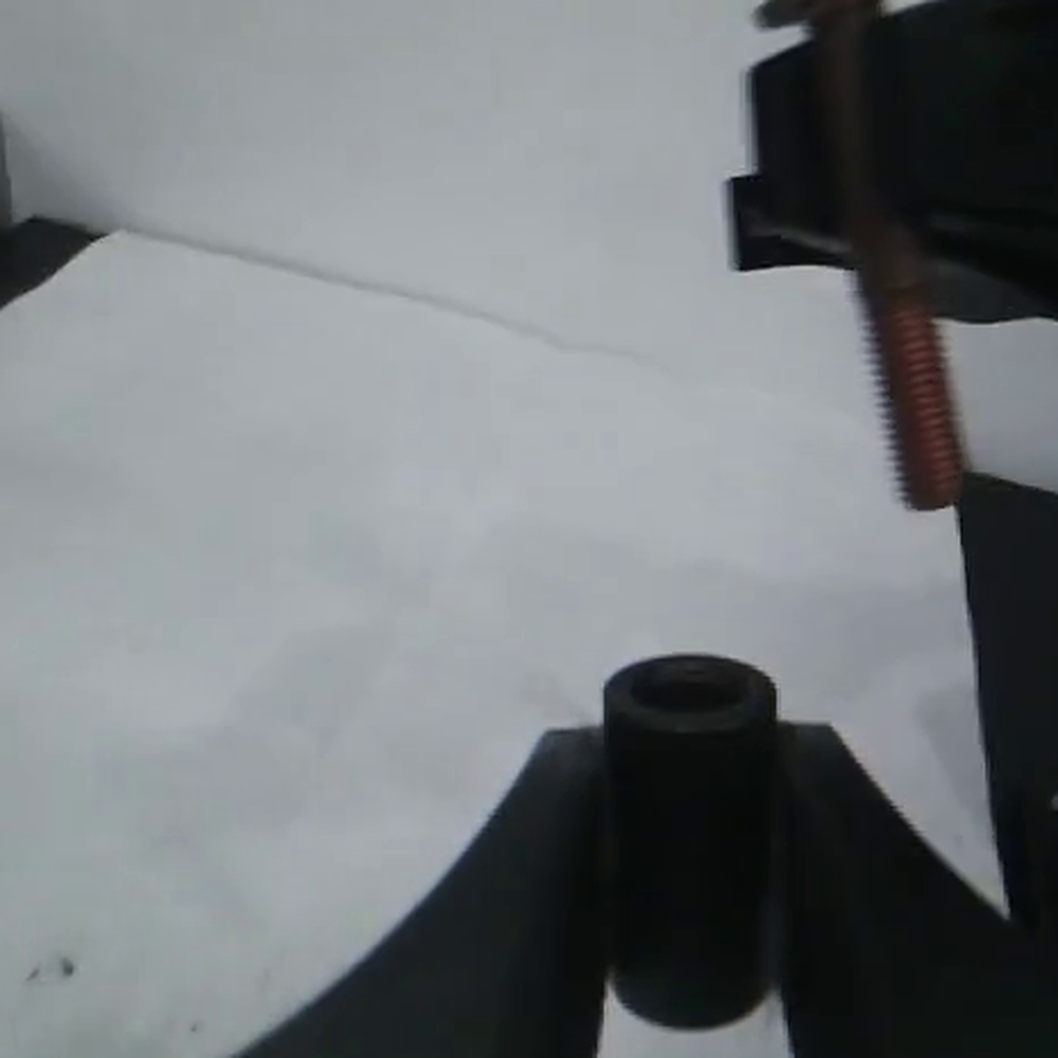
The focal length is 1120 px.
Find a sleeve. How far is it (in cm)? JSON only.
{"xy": [689, 875], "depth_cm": 10.4}
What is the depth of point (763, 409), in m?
0.781
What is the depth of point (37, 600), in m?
0.523
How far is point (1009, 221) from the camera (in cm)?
17.9
